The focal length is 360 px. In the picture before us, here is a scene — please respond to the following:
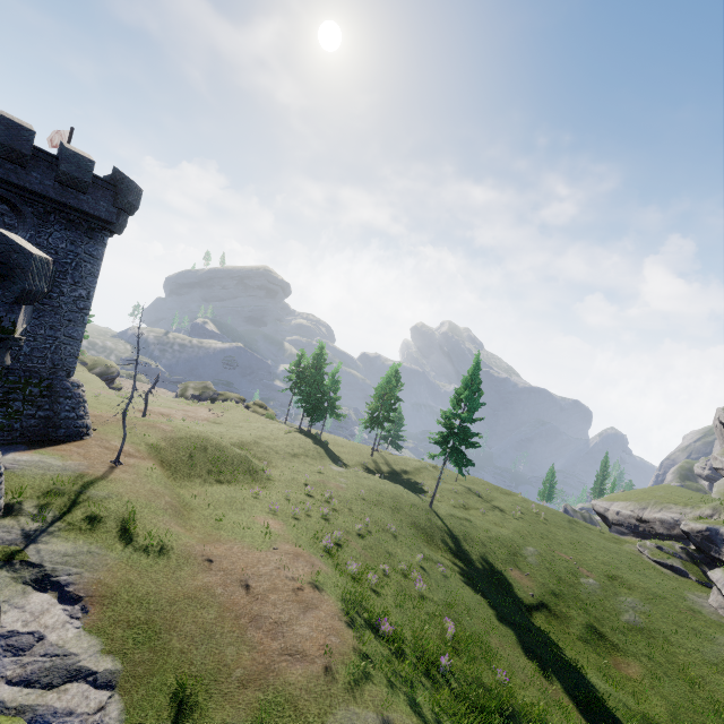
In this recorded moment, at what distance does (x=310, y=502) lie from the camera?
24922 millimetres

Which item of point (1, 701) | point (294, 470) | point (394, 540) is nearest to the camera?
point (1, 701)

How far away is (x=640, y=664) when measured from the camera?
23266 mm

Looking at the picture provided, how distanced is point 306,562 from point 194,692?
7.09 meters

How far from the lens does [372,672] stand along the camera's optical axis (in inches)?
452

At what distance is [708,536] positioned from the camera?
3700cm

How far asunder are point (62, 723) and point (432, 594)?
1708 cm

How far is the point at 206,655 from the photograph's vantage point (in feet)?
35.8

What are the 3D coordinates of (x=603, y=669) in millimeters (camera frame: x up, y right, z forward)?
(-18944, 14897, 22328)

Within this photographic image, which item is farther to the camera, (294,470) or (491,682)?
(294,470)

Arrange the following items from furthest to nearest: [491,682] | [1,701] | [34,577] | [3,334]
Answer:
[491,682], [3,334], [34,577], [1,701]

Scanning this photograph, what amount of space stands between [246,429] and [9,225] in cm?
2547

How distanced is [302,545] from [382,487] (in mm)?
17152

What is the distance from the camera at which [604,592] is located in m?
29.5

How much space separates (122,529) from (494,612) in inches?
854

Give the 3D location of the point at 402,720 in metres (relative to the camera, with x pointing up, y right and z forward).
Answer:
(-10.02, 1.12, 10.13)

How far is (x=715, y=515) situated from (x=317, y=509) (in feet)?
148

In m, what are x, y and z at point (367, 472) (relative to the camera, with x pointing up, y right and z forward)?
(-13.58, 0.63, 44.56)

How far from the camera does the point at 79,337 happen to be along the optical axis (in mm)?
21703

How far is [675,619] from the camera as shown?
27.6 meters

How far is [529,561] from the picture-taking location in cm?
3103

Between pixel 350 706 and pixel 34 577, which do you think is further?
pixel 34 577

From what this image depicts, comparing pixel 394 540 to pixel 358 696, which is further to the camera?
pixel 394 540
